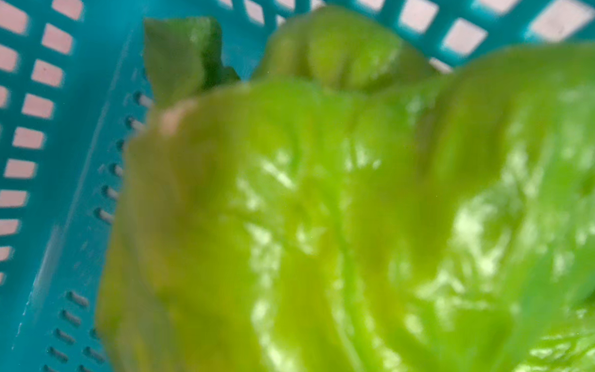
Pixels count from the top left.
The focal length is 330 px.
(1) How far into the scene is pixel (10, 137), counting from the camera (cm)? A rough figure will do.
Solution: 11 cm
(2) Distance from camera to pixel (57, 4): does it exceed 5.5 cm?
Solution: Yes
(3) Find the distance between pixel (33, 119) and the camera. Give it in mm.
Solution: 113 mm
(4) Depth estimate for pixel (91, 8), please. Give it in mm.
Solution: 114 mm
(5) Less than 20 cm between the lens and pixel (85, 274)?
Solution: Yes
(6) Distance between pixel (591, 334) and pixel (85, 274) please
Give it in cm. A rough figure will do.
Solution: 19 cm
